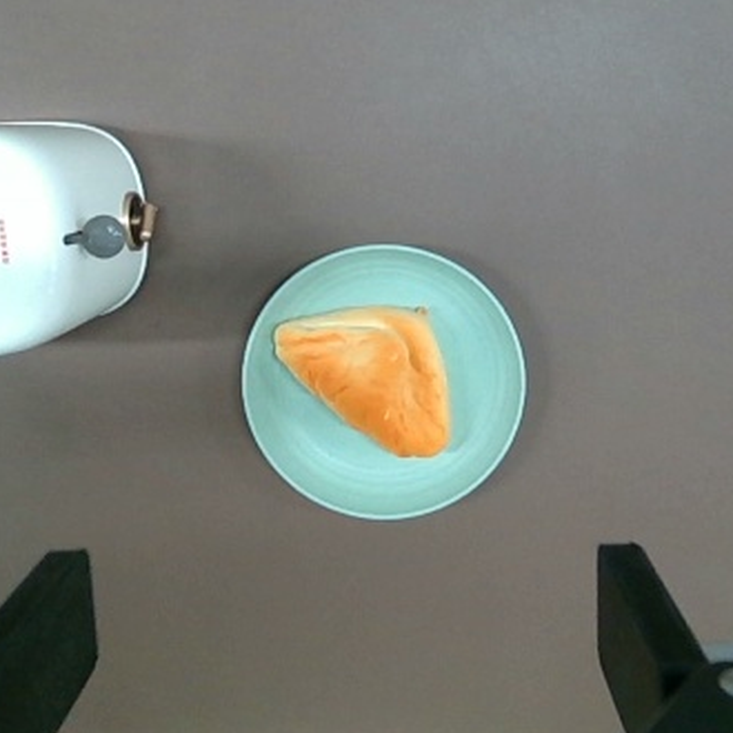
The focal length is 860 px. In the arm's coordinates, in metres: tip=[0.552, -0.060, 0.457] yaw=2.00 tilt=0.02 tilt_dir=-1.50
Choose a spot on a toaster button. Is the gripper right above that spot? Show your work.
Toaster button: at (98, 236)
Where the gripper would land: (408, 243)
Gap right in the image ≈ -0.167 m
Gap up in the image ≈ 0.024 m
Image right, in the arm's axes = (cos(yaw), sin(yaw)) = (cos(2.00), sin(2.00)) = (-0.416, 0.909)
Image up, in the arm's axes = (-sin(yaw), cos(yaw)) = (-0.909, -0.416)
Move = gap right * image right + gap up * image up = -0.167 * (-0.416, 0.909) + 0.024 * (-0.909, -0.416) = (0.048, -0.162) m
Goal = tip + move = (0.552, -0.060) + (0.048, -0.162) = (0.600, -0.222) m
Distance to move = sqrt(0.048^2 + (-0.162)^2) = 0.169 m
Lined up (within 0.02 m)? 0.169 >= 0.02, so no
